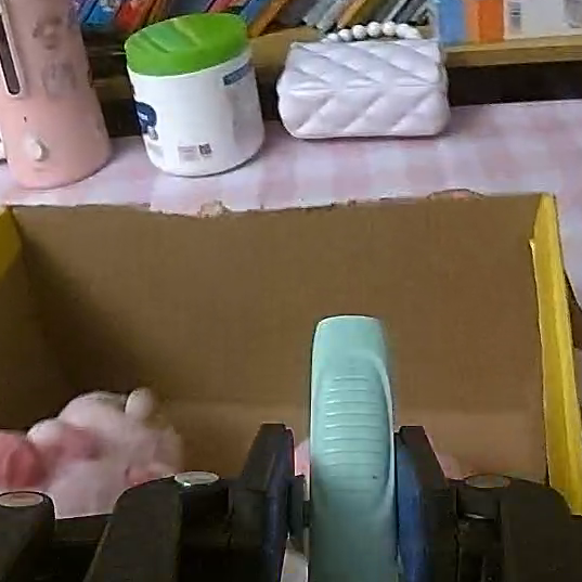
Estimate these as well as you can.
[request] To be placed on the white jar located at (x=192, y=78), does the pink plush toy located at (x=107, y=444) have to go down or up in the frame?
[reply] up
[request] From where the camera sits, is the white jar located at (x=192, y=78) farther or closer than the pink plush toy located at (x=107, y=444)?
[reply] farther
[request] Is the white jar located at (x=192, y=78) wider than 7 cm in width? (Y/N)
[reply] Y.
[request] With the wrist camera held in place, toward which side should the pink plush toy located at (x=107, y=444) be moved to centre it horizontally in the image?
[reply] right
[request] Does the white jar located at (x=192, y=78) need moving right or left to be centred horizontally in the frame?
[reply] right
